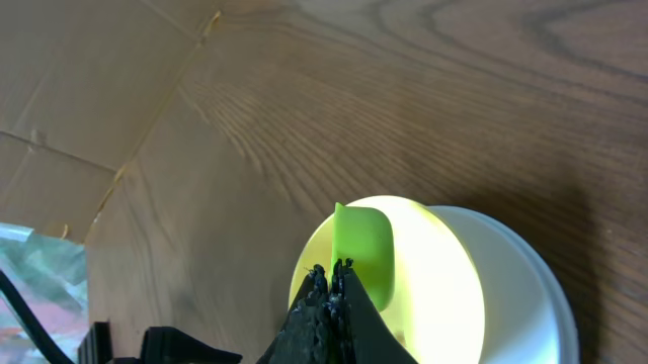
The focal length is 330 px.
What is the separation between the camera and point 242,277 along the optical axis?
0.38m

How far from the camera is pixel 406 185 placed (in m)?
0.28

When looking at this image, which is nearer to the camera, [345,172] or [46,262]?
[345,172]

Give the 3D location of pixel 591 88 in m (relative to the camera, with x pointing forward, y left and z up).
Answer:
(0.219, -0.182, 0.062)

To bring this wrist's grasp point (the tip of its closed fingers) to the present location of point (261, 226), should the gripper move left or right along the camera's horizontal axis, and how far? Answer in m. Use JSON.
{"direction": "left", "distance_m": 0.070}

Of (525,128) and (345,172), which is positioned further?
(345,172)

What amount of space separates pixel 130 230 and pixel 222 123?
30.1cm

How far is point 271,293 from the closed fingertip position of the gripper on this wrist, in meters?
0.26

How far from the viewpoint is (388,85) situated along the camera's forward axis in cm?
34.0

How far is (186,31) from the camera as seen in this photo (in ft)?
2.46

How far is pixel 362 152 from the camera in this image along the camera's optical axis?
330mm

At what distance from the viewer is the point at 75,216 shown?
798 mm

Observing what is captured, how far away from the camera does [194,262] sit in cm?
45.3

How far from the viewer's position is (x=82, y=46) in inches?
26.00

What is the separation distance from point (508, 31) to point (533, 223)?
0.546 feet

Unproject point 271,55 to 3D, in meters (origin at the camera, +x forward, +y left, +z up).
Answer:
(0.529, 0.079, 0.202)

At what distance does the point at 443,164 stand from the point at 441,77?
88 mm

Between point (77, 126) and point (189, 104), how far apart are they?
0.27m

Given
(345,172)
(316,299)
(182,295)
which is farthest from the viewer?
(182,295)

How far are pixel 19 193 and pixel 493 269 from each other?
931mm

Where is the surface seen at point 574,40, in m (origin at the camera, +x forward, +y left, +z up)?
(0.237, -0.185, 0.102)

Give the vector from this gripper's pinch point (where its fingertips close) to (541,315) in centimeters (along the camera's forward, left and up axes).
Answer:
(6.8, -11.0, -3.3)

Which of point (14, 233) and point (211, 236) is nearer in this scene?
point (211, 236)

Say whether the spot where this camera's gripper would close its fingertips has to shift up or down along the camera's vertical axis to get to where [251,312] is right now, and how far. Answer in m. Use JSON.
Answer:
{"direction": "down", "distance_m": 0.106}

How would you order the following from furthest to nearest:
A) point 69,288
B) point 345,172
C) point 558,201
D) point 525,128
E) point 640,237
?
1. point 69,288
2. point 345,172
3. point 525,128
4. point 558,201
5. point 640,237

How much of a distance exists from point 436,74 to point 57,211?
88.7cm

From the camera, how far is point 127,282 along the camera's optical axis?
1.874 feet
